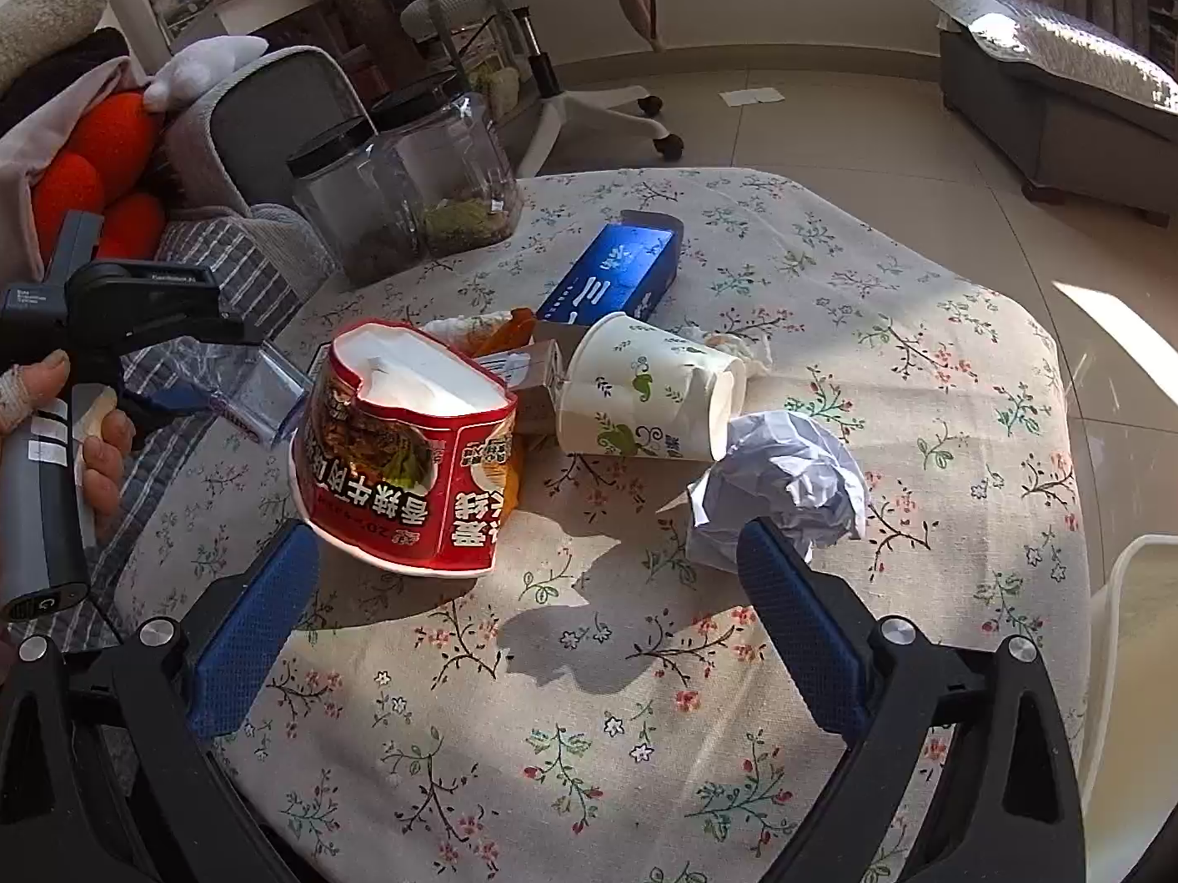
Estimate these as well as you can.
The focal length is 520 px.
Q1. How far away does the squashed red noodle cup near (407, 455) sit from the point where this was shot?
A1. 0.209 metres

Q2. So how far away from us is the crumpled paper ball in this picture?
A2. 0.152 metres

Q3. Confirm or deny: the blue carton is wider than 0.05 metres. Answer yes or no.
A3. yes

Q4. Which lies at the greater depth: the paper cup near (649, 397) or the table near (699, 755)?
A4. the paper cup

